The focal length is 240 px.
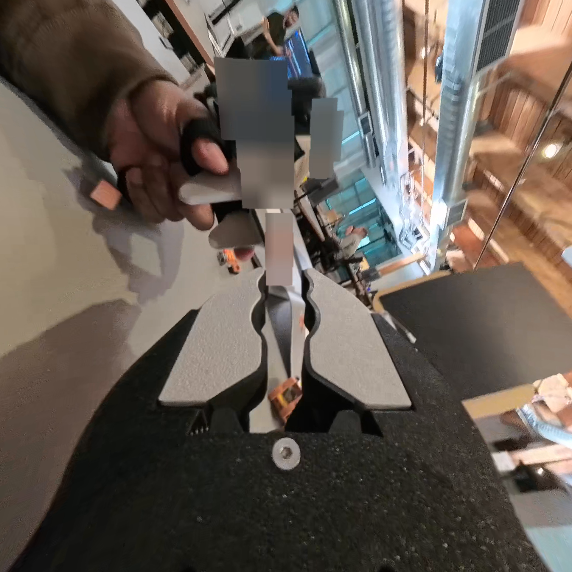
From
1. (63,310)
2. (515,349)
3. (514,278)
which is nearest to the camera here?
(63,310)

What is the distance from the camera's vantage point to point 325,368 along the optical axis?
0.239 feet

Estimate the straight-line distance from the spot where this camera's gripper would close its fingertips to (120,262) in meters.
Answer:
0.14

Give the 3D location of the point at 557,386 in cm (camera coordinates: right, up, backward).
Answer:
(490.3, -181.0, -433.3)

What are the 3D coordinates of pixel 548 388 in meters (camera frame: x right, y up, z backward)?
(4.897, -1.917, -4.470)

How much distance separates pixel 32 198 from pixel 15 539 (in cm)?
17.6

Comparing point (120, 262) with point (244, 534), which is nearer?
point (244, 534)

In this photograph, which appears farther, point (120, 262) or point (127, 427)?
point (120, 262)

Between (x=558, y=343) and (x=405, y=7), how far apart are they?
5839mm

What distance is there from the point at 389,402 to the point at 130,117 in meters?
0.25

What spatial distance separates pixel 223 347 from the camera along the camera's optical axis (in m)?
0.08

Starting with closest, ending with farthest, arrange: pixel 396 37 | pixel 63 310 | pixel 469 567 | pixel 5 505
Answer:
pixel 469 567 < pixel 5 505 < pixel 63 310 < pixel 396 37

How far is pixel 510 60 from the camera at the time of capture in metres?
2.40

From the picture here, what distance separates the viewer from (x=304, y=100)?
0.691ft

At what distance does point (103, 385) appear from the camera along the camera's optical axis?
0.14 metres

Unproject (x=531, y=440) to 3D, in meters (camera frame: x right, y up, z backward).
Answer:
(4.586, -2.888, -4.486)

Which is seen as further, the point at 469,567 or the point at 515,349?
the point at 515,349

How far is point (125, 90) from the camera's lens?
17.6 cm

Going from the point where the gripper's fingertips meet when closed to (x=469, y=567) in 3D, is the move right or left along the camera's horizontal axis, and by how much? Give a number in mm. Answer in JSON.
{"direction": "right", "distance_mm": 29}

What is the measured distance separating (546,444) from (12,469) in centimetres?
699.7

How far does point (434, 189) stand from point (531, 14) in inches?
78.75

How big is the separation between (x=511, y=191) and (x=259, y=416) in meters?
3.93

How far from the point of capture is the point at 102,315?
0.16m

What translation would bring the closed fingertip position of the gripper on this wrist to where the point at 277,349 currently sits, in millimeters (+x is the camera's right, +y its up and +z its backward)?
(-13, -104, -220)

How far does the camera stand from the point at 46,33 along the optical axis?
0.16m

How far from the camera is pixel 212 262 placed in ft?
1.00

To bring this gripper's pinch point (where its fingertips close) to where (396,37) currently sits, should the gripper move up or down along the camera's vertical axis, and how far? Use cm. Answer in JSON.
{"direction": "up", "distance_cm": 394.1}
